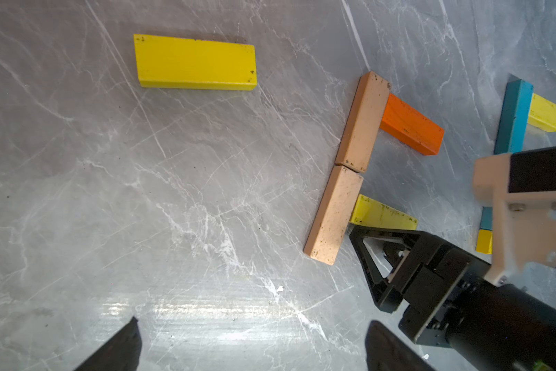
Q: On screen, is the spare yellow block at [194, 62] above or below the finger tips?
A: above
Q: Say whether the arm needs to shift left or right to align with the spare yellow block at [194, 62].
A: left
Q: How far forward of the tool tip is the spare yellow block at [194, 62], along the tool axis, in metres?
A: around 0.139 metres
